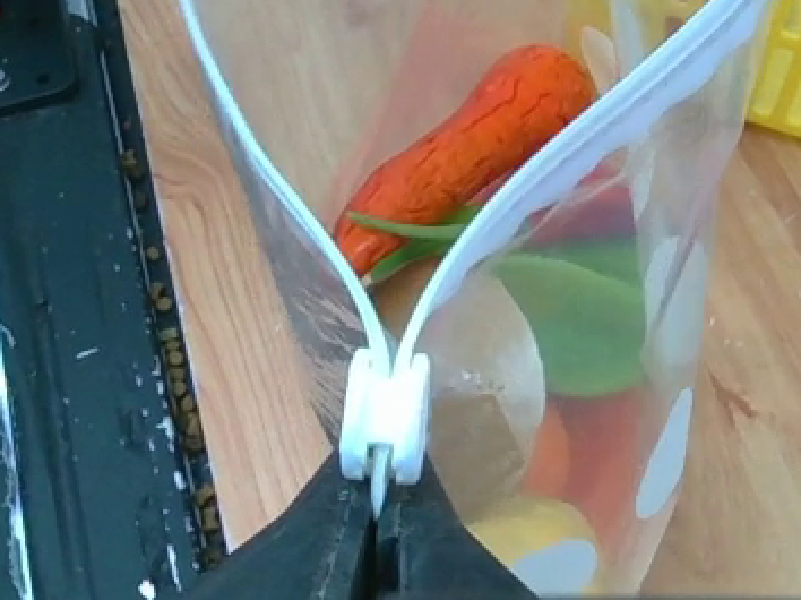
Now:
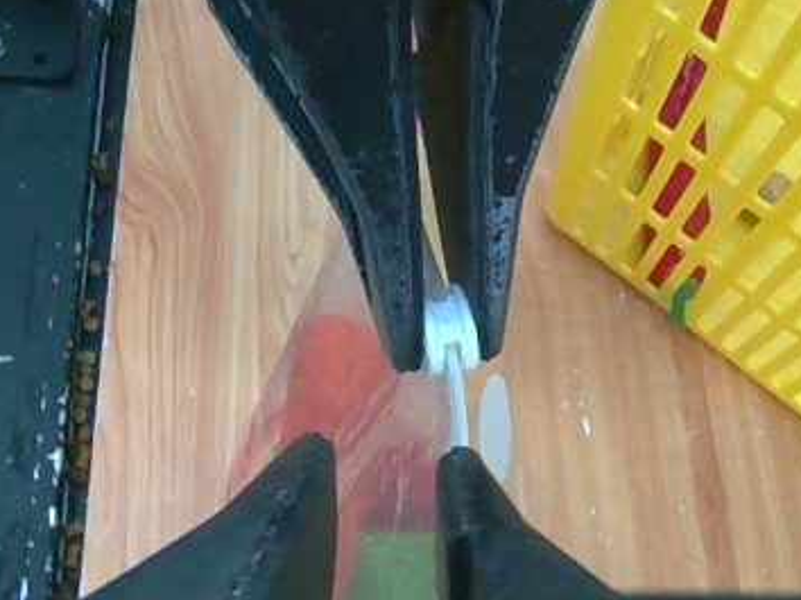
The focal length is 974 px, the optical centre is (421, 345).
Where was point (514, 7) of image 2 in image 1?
moved
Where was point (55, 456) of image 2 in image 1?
[164, 425]
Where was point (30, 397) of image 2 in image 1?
[125, 378]
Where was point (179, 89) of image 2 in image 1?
[181, 65]
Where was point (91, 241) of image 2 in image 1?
[141, 229]
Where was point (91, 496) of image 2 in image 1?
[211, 454]
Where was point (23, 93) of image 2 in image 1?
[38, 116]
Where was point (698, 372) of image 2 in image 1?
[773, 162]
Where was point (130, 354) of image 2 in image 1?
[207, 311]
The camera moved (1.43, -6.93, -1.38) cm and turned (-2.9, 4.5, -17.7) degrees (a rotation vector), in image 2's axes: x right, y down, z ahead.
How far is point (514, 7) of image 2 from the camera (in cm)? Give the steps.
Same point in image 1: it moved, so can't triangulate
Depth ≈ 12.2 cm
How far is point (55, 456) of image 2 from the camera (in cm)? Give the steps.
Same point in image 1: (164, 425)
Lens distortion: small
Corrected for the turn = (164, 425) rotated by (2.9, -4.5, 17.7) degrees = (77, 282)
Disparity in y = 282 - 456 = -174 px
Pixels from centre = 282 - 345 = -63 px
Depth = (focal length × move down - pixels from centre × move ahead) / disparity = (974 × (-6.93) - (-63) × (-1.38)) / (-174) = (-6749.82 - 86.94) / (-174) = -6836.76 / (-174) = 39.3 cm
